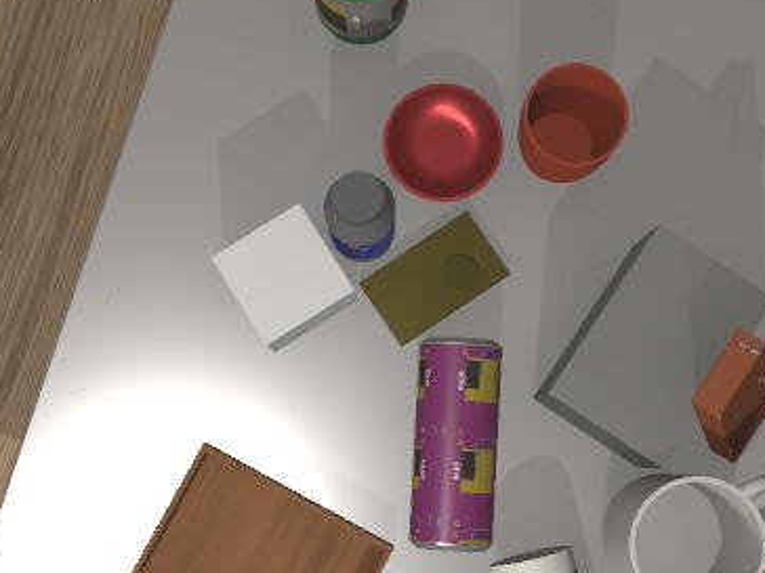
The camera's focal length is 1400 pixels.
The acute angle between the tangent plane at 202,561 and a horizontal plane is 0°.
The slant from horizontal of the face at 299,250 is 0°.
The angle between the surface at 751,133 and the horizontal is 0°.
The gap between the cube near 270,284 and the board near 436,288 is 0.7 centimeters.
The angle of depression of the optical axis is 83°.
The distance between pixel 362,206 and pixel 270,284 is 9.2 centimeters.
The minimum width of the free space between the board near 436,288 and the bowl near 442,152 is 1.1 centimeters.
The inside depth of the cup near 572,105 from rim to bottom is 8.8 centimeters.
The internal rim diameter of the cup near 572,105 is 5.8 centimeters.
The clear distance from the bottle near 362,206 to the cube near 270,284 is 0.7 centimeters.
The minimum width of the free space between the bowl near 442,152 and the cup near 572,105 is 1.0 centimeters.
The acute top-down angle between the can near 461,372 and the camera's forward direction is 6°.
